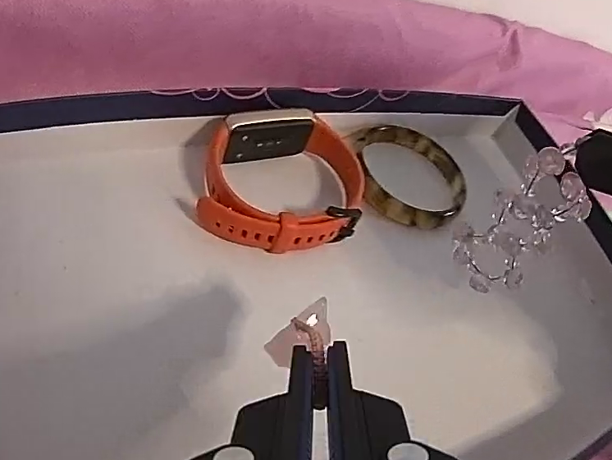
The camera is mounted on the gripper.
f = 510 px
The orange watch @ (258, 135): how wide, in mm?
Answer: 65 mm.
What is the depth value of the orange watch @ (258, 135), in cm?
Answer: 21.0 cm.
